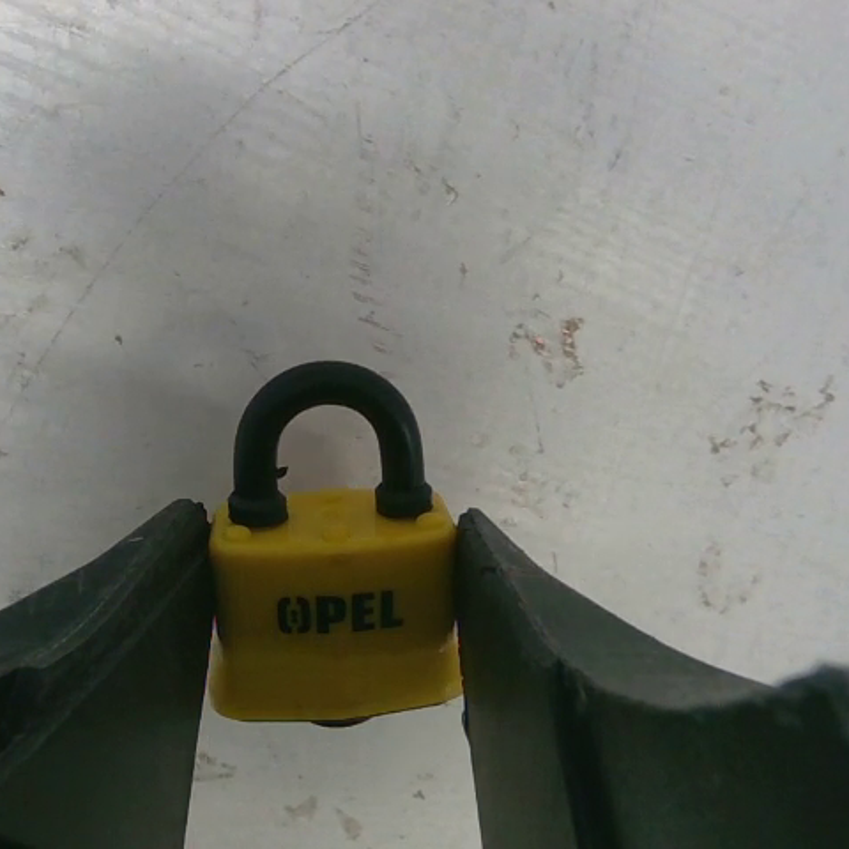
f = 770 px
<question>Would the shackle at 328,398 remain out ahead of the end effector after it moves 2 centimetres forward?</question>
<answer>no</answer>
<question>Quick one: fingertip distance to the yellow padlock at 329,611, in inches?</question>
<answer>0.9 inches</answer>
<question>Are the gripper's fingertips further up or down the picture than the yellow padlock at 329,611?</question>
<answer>up</answer>
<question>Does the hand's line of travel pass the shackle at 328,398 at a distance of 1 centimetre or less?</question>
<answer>no</answer>
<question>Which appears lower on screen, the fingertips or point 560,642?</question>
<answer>point 560,642</answer>
